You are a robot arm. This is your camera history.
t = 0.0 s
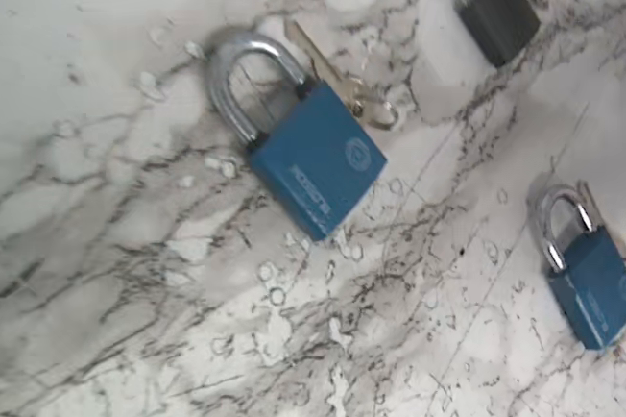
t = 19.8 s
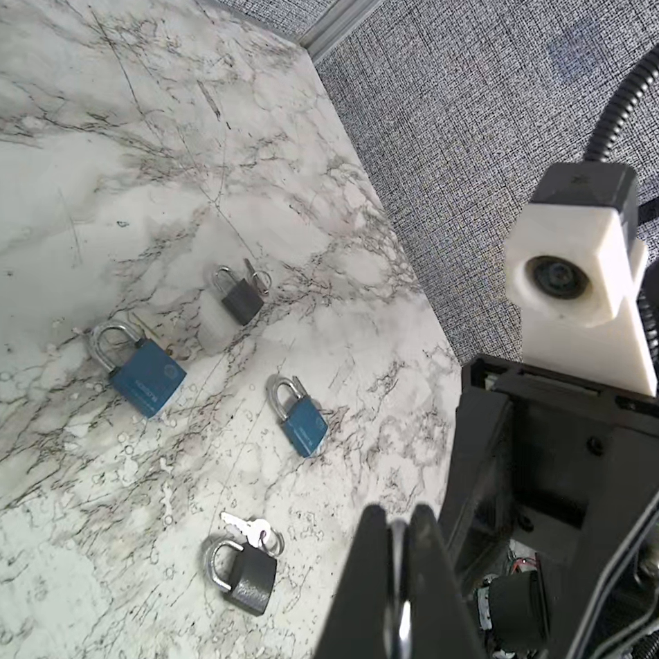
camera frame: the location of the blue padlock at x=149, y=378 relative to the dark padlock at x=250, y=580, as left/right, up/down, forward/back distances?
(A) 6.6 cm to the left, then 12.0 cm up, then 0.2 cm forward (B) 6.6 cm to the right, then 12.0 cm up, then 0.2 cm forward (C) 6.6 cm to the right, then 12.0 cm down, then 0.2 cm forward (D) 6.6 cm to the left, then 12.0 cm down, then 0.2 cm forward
A
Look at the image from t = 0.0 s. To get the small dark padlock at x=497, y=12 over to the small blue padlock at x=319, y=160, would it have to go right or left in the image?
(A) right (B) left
B
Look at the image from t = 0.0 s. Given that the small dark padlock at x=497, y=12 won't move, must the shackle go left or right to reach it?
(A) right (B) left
A
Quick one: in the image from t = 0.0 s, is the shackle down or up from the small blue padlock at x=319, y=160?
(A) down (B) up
B
